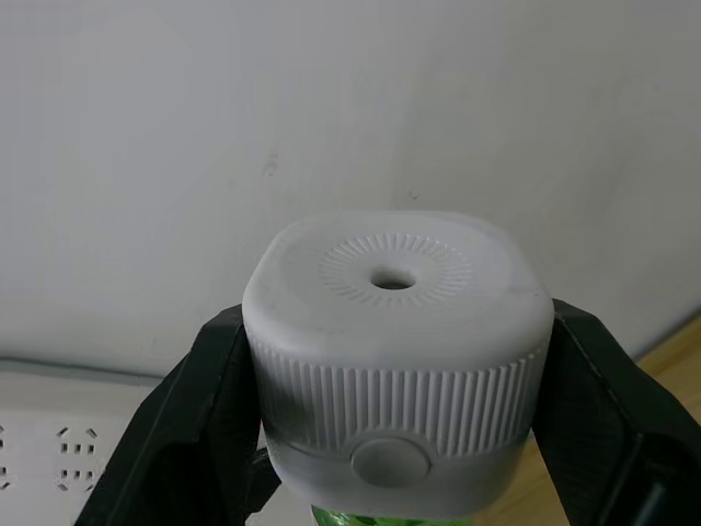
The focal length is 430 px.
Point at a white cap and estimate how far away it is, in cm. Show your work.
Location: (398, 326)
Endpoints: (254, 364), (542, 364)
Apparent size = 542 − 254 = 288 px
Physical size ≈ 4.9 cm
Depth = focal length × physical size ÷ apparent size = 430 × 4.9 ÷ 288 = 7.3 cm
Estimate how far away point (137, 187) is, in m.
0.180
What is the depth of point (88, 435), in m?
0.249
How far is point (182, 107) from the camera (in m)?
0.161
